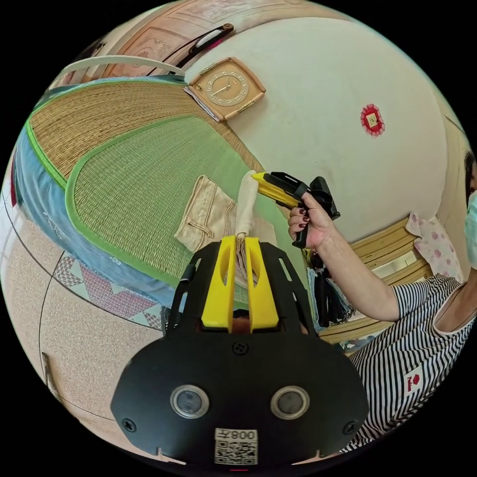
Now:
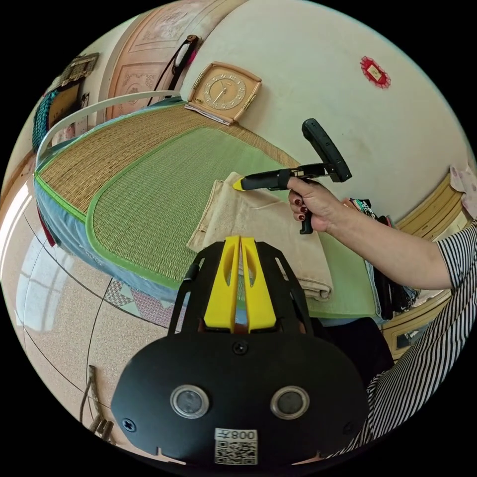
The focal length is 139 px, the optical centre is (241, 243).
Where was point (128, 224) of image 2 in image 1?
[113, 202]
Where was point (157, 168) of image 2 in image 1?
[148, 147]
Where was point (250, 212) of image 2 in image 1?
[227, 216]
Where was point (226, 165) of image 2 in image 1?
[209, 163]
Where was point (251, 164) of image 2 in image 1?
[230, 167]
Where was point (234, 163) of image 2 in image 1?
[216, 162]
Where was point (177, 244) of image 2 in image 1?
[161, 234]
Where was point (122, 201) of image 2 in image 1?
[109, 175]
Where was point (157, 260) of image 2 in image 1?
[143, 248]
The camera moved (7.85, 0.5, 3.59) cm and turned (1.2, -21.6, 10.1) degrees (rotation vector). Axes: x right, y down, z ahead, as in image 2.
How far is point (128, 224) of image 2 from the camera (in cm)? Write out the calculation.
Same point in image 1: (113, 202)
Lens distortion: too large to triangulate
Estimated depth ≈ 24.8 cm
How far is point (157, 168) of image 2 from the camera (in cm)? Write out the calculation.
Same point in image 1: (148, 147)
Lens distortion: too large to triangulate
Estimated depth ≈ 36.2 cm
